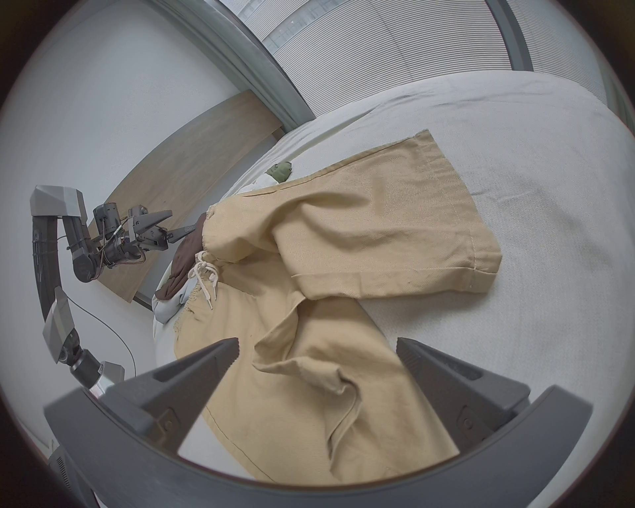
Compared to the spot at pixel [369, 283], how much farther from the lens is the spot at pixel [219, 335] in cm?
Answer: Approximately 9.8 cm.
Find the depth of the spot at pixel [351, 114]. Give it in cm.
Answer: Approximately 51.8 cm.
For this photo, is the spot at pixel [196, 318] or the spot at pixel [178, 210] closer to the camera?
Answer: The spot at pixel [196, 318].
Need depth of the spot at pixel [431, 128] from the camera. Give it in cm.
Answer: Approximately 20.5 cm.
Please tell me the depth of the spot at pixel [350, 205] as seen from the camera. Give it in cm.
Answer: Approximately 16.8 cm.
